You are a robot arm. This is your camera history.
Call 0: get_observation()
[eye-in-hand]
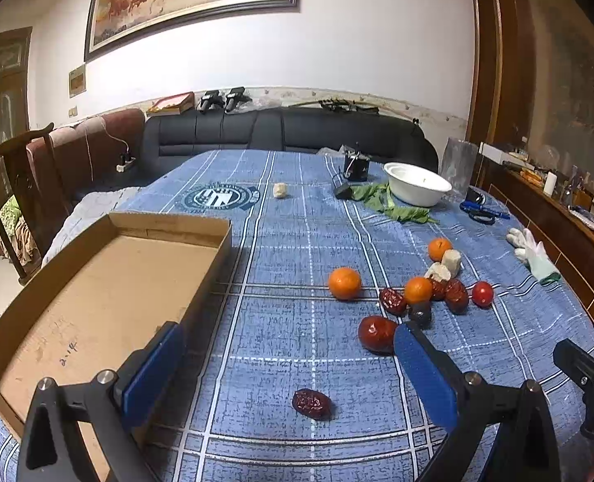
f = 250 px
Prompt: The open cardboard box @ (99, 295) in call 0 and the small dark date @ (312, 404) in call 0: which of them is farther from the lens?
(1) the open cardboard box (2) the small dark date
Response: 1

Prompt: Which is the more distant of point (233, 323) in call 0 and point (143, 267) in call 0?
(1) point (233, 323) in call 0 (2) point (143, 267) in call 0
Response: 2

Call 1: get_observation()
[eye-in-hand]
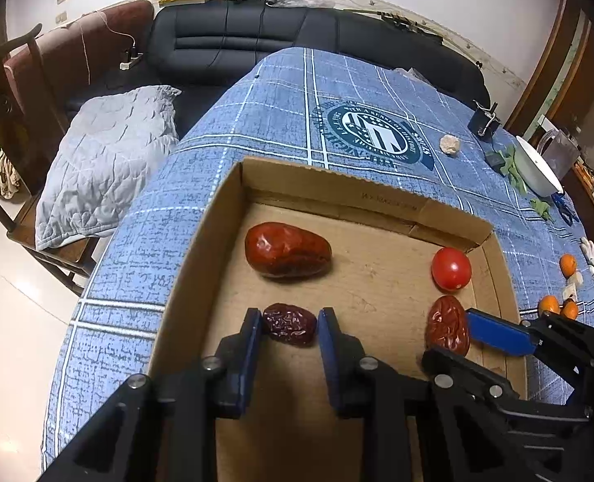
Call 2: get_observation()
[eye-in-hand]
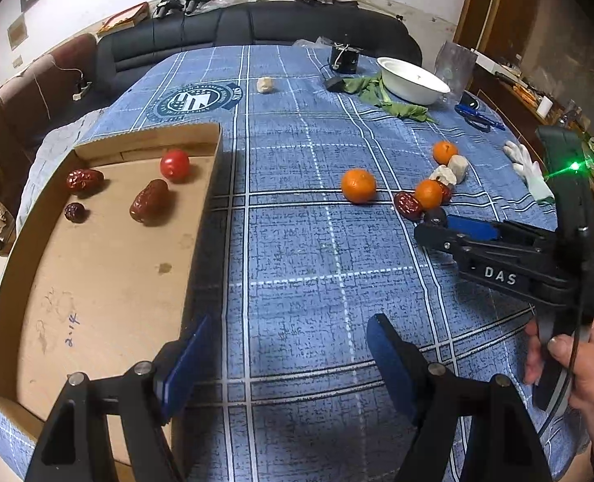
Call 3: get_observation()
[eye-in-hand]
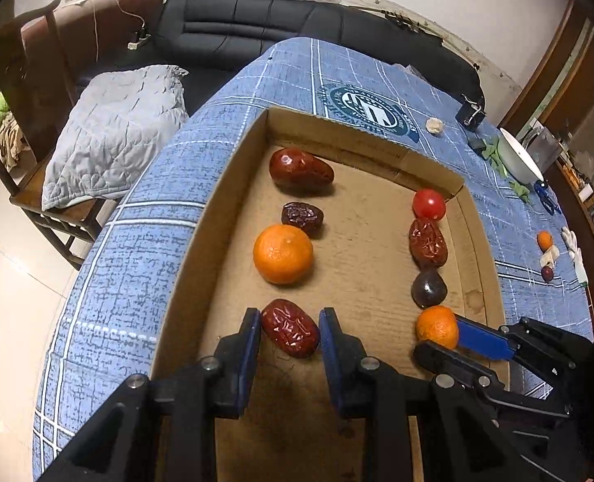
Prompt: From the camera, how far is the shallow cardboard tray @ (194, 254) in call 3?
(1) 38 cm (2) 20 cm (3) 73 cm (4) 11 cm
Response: 4

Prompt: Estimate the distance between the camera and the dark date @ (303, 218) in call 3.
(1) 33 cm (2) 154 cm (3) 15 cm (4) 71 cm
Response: 3

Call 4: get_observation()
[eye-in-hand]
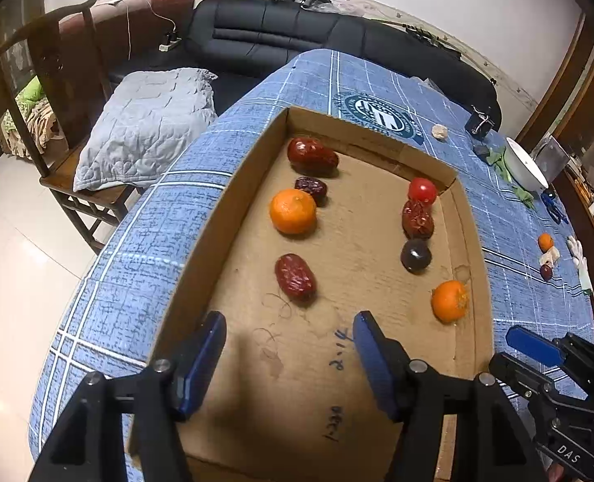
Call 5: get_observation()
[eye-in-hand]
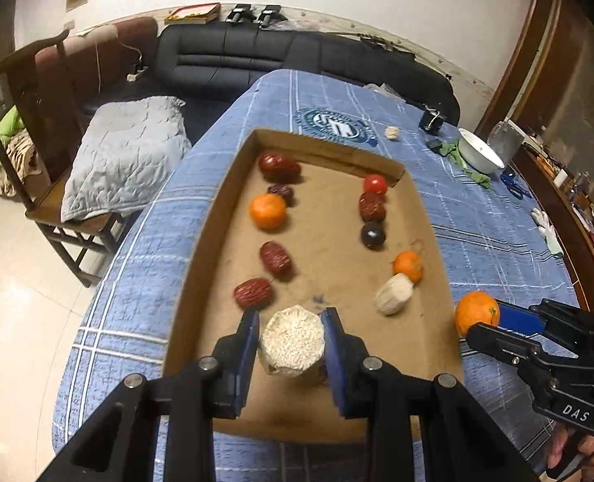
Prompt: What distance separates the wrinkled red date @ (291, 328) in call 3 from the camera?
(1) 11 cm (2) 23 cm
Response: 1

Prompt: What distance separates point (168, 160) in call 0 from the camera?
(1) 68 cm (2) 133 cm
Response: 2

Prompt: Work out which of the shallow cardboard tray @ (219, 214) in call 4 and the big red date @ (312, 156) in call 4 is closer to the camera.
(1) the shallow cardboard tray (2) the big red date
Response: 1

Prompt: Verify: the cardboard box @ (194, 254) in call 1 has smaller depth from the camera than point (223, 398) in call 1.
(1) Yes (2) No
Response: 2

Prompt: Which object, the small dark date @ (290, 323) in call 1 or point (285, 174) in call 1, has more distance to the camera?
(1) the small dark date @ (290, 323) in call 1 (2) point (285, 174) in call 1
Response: 2

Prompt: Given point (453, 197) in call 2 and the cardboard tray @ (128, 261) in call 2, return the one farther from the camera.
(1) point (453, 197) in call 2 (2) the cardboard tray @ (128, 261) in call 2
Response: 1

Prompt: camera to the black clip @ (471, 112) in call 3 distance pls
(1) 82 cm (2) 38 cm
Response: 2

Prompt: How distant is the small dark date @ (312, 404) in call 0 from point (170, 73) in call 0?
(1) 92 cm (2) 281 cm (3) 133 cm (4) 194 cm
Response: 4

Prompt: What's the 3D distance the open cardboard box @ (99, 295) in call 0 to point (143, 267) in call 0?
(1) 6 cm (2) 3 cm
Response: 1

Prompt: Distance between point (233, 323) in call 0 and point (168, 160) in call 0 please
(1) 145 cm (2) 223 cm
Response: 1

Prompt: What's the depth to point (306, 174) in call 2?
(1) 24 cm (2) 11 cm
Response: 1

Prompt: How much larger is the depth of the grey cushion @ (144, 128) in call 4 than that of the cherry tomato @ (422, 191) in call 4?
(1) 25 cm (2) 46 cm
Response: 1

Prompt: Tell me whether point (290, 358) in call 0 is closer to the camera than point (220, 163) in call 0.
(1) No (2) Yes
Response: 2

